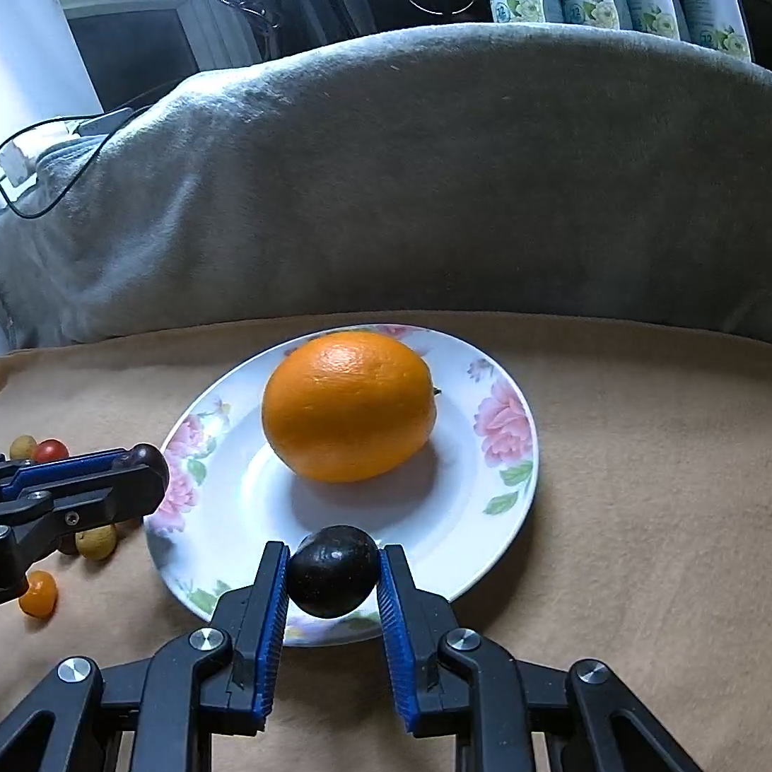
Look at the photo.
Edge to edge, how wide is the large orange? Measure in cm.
7.1
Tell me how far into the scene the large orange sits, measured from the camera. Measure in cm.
16.1
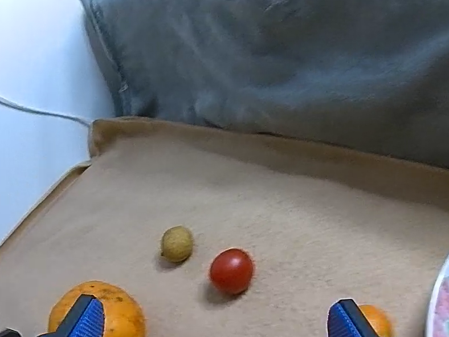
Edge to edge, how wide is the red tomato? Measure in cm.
3.0
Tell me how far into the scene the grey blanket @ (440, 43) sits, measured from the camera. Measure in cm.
16.9
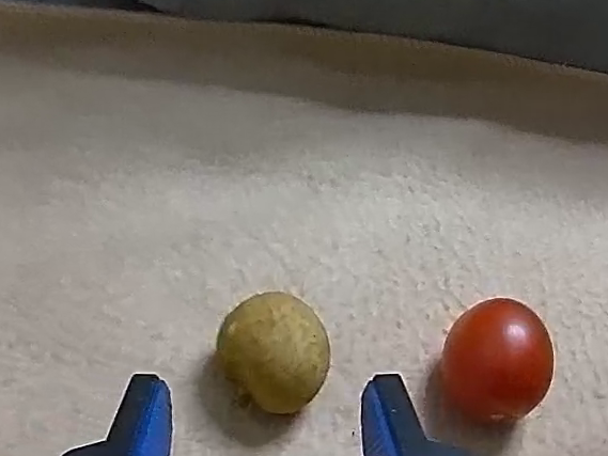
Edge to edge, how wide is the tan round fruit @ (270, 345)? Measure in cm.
2.8
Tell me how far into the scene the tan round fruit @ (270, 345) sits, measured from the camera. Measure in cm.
14.9
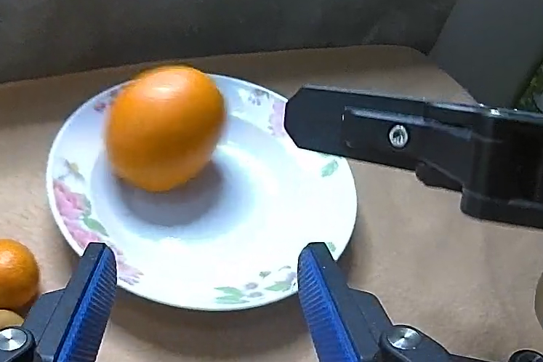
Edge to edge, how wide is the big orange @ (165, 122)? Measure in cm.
6.1
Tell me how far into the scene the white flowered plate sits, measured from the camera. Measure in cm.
24.8
